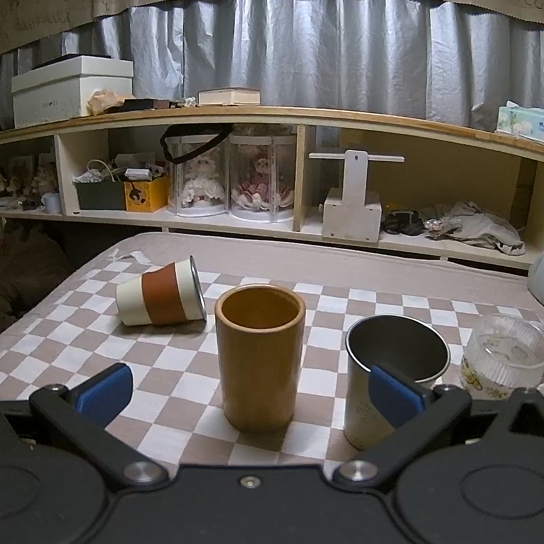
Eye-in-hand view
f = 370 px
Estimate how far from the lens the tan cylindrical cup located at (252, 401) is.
298mm.
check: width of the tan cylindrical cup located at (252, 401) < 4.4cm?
No.
